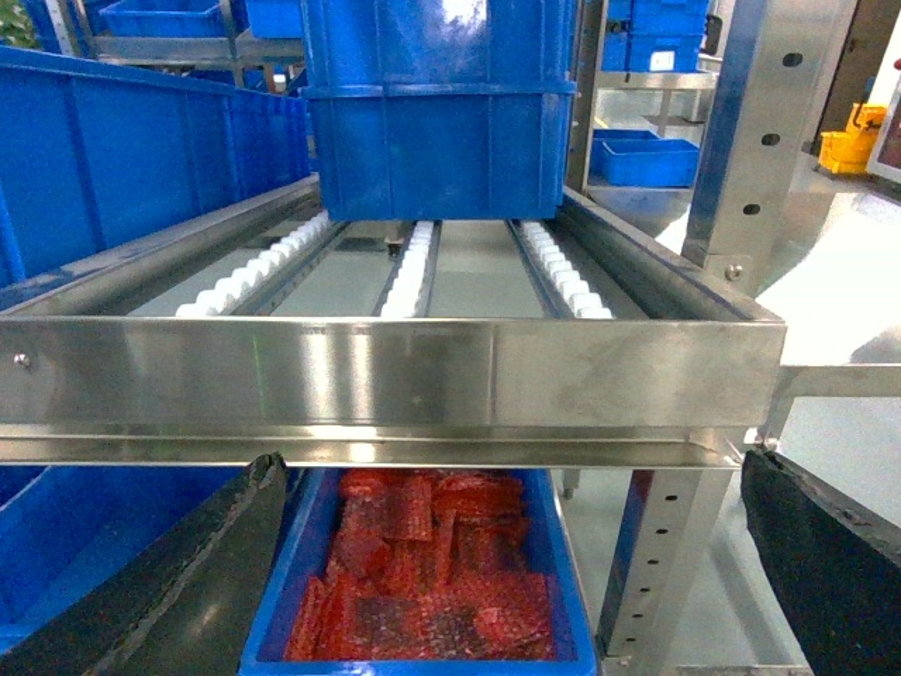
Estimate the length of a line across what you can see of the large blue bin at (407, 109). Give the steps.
Actual span ≈ 32.4 cm
Endpoints: (311, 109), (568, 109)
Span in pixels = 568 - 311 = 257 px
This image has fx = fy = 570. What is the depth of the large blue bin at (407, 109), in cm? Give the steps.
Depth = focal length · actual span / span in pixels = 570 · 32.4 / 257 = 71.9 cm
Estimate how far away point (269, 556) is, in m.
0.091
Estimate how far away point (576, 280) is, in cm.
51.3
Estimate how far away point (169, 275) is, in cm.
52.3
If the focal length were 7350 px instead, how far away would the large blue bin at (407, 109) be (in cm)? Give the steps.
Depth = focal length · actual span / span in pixels = 7350 · 32.4 / 257 = 926.6 cm
